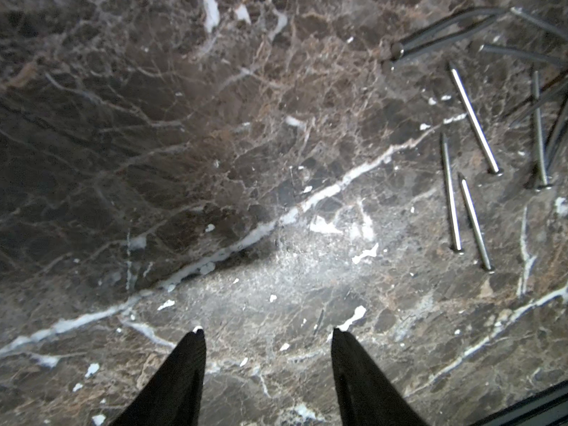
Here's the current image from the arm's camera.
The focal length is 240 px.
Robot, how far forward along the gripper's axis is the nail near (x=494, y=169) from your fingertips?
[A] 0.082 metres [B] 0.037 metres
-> [A] 0.082 metres
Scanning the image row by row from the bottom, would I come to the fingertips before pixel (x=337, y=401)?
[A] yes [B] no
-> [B] no
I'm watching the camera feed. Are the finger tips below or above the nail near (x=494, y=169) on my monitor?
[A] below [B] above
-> [A] below
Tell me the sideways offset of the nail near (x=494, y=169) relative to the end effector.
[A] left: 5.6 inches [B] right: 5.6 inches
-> [B] right: 5.6 inches
